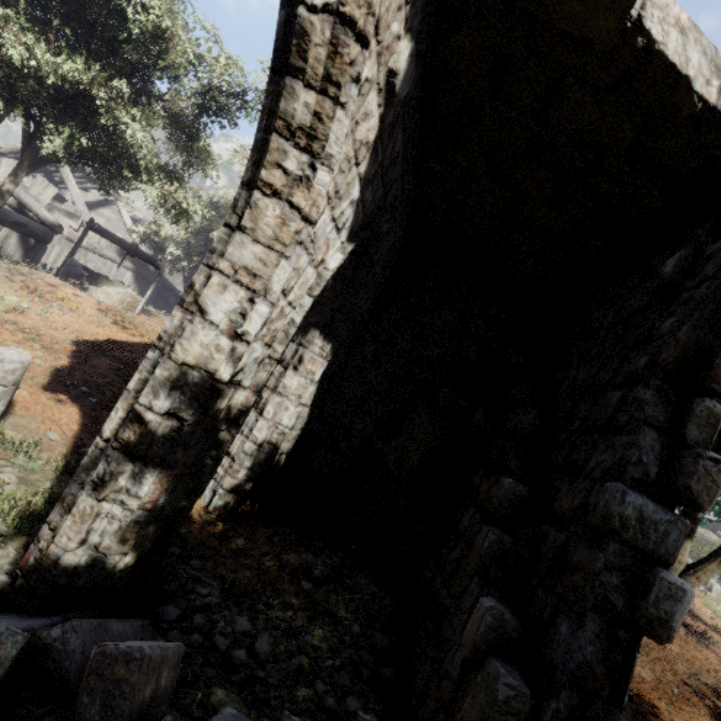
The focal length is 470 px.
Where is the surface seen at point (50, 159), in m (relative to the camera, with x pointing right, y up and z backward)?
(-6.30, 4.08, -10.16)

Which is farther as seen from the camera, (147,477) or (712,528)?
(712,528)

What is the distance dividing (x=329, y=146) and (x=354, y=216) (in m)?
1.39

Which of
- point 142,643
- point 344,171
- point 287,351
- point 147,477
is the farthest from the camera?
point 287,351

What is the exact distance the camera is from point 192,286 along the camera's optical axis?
134 inches

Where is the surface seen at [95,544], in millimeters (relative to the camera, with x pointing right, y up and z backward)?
(-1746, -1223, -3151)

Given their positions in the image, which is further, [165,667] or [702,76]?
[702,76]

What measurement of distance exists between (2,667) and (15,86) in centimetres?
1058

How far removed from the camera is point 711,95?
3.29 meters

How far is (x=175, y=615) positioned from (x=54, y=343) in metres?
6.15

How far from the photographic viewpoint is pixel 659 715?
5662 mm

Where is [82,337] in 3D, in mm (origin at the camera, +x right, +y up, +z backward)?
(-5140, 408, -9047)

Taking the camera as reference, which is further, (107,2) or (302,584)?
(107,2)

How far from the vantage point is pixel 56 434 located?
5.65m

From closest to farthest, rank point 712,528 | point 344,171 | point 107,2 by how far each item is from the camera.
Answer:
point 344,171 < point 107,2 < point 712,528

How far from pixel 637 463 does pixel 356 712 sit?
299cm

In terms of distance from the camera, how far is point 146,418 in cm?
314

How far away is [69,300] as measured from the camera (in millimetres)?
10479

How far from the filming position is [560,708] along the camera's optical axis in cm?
244

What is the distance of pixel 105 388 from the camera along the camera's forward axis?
7.58m

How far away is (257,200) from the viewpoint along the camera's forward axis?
3.22m

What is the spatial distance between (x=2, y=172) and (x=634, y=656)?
24.3 metres

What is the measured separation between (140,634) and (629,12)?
5.43m
